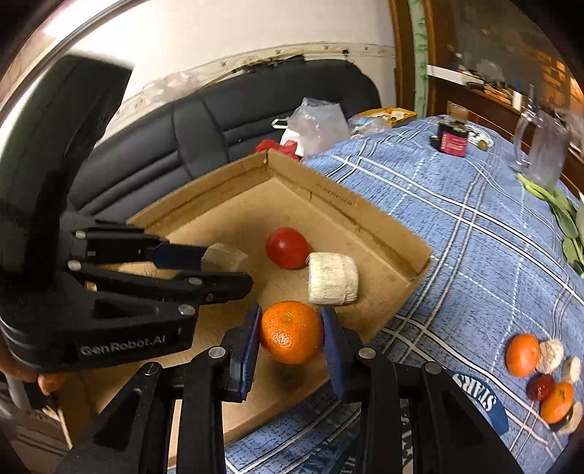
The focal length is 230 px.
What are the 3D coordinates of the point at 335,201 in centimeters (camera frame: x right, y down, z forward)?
(4.1, -4.3, 18.6)

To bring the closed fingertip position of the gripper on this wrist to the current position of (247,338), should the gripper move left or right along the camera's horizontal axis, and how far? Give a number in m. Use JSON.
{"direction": "left", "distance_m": 0.018}

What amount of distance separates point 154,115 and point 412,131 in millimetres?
974

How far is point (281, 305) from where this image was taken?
0.360ft

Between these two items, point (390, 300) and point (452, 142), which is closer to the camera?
point (390, 300)

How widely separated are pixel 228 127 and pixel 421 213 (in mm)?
865

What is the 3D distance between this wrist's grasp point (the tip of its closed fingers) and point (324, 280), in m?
0.03

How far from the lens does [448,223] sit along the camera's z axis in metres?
0.19

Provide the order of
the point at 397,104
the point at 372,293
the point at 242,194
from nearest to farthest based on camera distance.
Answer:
1. the point at 372,293
2. the point at 242,194
3. the point at 397,104

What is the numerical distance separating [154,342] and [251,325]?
4.4 centimetres

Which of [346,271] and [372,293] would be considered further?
[372,293]

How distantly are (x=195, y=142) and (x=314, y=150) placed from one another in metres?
0.50

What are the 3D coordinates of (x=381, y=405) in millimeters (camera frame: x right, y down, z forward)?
(26, 44, 48)

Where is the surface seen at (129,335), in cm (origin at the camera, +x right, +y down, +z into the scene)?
(-5.1, 2.7, 5.5)

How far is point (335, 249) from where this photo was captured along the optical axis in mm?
181

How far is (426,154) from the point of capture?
0.785ft

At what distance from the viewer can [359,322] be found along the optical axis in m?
0.14

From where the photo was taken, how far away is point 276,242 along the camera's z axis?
0.518 ft

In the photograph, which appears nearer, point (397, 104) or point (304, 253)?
point (304, 253)

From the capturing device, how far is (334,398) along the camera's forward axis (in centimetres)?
11.3

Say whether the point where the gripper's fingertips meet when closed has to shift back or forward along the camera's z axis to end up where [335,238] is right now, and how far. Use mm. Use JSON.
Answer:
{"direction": "forward", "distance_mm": 60}

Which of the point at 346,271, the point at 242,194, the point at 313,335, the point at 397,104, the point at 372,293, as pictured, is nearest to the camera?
the point at 313,335

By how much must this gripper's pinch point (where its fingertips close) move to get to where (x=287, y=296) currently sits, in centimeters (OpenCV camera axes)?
(-0.2, -0.4, 2.7)

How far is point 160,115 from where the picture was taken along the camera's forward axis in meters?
0.71

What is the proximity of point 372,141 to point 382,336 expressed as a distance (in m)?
0.26

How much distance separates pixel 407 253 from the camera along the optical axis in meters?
0.14

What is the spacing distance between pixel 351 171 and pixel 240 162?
132mm
